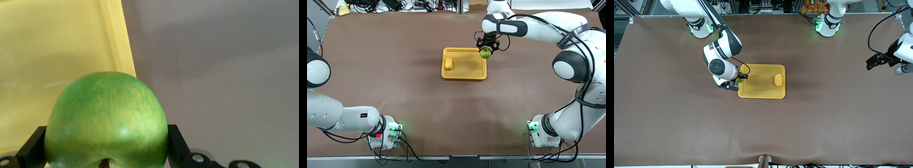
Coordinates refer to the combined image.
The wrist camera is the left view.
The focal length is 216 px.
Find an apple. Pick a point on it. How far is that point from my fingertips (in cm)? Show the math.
Where the fingertips would meet: at (108, 131), depth ~ 16.4 cm
Apple: at (105, 124), depth ~ 11.4 cm
Ahead = object depth - fingertip depth = 11.4 - 16.4 = -5.0 cm
Right of the fingertips ~ 0.2 cm
Down from the fingertips ~ -2.1 cm
Distance = sqrt(ahead**2 + right**2 + down**2) = sqrt((-5.0)**2 + 0.2**2 + (-2.1)**2) = 5.4 cm
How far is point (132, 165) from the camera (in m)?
0.118
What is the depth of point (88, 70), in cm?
28.1
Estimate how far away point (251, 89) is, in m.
0.298
